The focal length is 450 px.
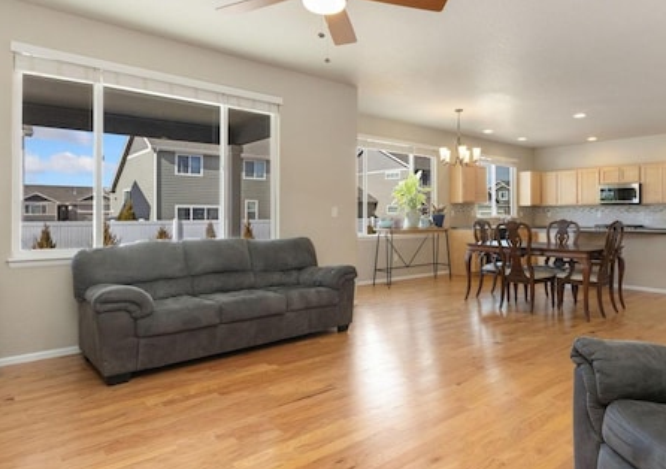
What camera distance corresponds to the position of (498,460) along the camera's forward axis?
77.3 inches

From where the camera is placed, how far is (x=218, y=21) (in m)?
3.91

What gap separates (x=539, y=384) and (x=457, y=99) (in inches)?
169

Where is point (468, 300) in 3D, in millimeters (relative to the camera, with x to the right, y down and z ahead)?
(1769, 864, 5733)

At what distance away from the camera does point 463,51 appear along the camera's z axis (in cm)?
433

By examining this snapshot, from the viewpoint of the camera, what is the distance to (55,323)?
12.7ft

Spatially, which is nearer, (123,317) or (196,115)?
(123,317)

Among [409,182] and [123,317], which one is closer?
[123,317]

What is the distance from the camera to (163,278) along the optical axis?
3965 millimetres

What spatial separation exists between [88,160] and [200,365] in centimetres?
203

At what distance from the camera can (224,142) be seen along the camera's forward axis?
15.8 feet

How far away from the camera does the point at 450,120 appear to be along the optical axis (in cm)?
737

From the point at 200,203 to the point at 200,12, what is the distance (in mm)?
1780

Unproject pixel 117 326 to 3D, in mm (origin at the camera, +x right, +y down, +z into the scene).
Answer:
(-1398, 606, 3142)

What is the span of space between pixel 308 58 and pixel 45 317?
3.30m

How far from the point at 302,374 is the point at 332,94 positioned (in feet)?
11.5

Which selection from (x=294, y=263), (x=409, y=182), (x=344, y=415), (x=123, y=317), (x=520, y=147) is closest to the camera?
(x=344, y=415)

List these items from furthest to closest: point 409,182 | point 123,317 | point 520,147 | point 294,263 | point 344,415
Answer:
1. point 520,147
2. point 409,182
3. point 294,263
4. point 123,317
5. point 344,415

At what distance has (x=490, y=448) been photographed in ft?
6.80

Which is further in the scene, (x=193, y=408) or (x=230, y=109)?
(x=230, y=109)

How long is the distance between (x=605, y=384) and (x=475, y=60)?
12.9ft

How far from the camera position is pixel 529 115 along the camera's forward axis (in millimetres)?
6847

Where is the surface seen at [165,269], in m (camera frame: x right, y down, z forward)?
(-1.38, 0.30, 3.97)
